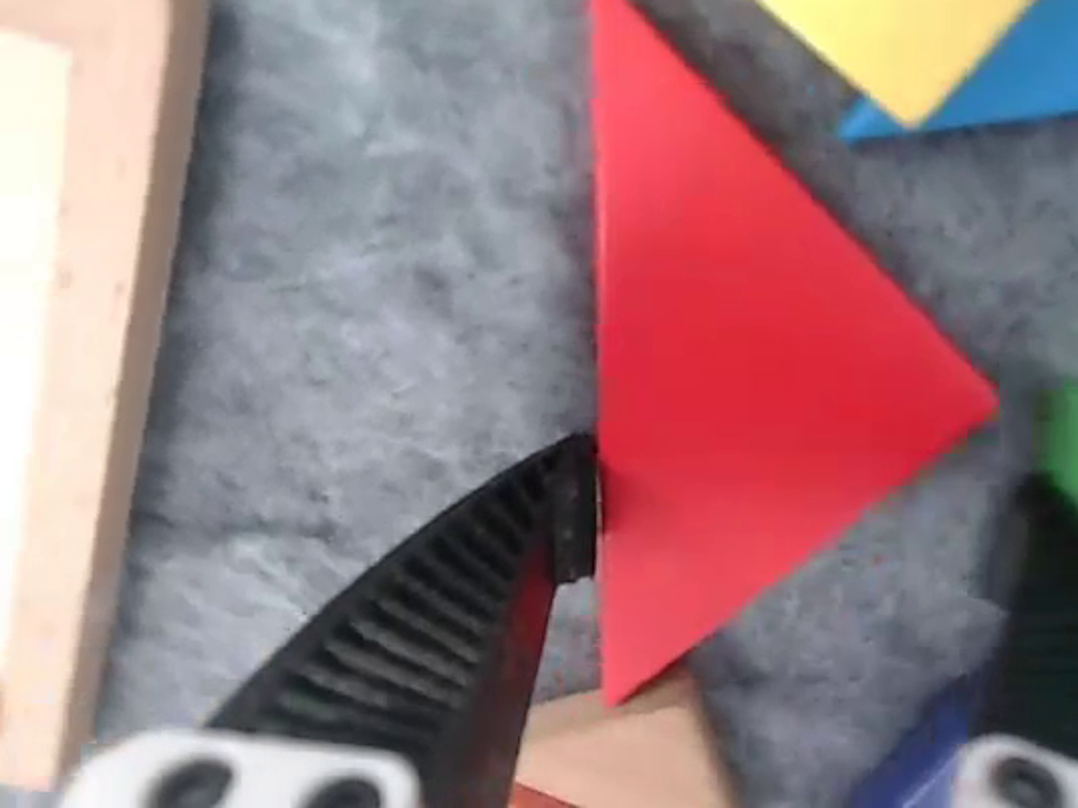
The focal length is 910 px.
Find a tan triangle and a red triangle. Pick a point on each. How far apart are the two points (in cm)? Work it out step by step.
Tan triangle: at (641, 752), depth ≈ 13.0 cm
Red triangle: at (776, 385), depth ≈ 11.0 cm
Offset in the image plane ≈ 5.6 cm
Depth offset = 13.0 - 11.0 = 2.0 cm
Distance = √(offset in the image plane² + depth offset²) = √(5.6² + 2.0²) = 5.9 cm
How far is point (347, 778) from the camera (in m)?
0.070
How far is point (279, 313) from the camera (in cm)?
11.6
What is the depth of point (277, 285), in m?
0.115
